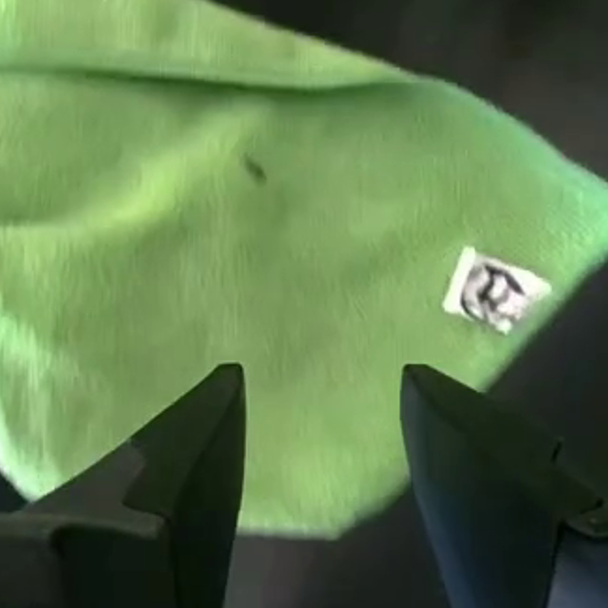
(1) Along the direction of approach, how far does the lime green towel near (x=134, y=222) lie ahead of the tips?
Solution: 6.8 cm in the pointing direction.
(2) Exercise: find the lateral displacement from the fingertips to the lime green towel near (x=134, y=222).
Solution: Close to 4.8 cm to the left.
